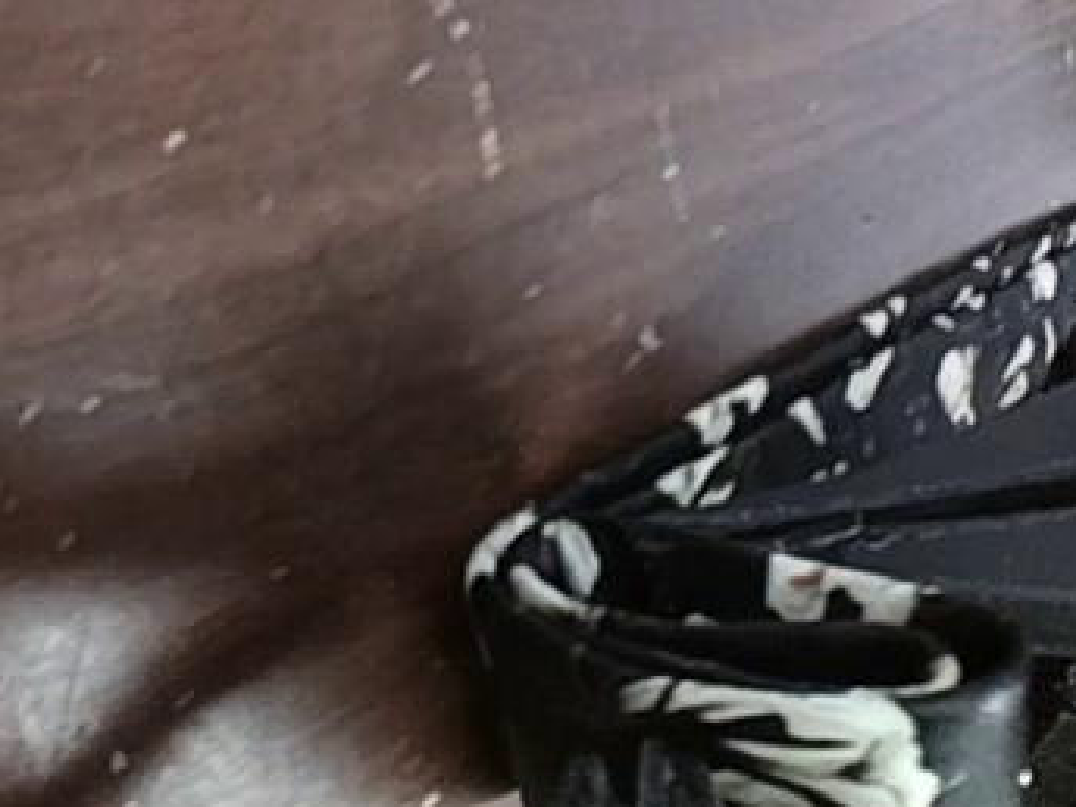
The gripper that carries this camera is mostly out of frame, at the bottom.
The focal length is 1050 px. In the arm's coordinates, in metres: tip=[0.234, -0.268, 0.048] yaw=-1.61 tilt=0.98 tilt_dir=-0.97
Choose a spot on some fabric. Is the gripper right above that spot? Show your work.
Fabric: at (849, 708)
Where the gripper would land: (633, 792)
Offset right in the image ~ 0.001 m
Offset up in the image ~ 0.013 m
Image right, in the arm's axes = (cos(yaw), sin(yaw)) = (cos(-1.61), sin(-1.61)) = (-0.039, -0.999)
Image up, in the arm's axes = (-sin(yaw), cos(yaw)) = (0.999, -0.039)
Move = offset right * image right + offset up * image up = 0.001 * (-0.039, -0.999) + 0.013 * (0.999, -0.039) = (0.013, -0.002) m
New position = tip + move = (0.234, -0.268) + (0.013, -0.002) = (0.247, -0.270) m
Length of the move = sqrt(0.013**2 + (-0.002)**2) = 0.013 m
Lined up (within 0.02 m)? 0.013 < 0.02, so yes
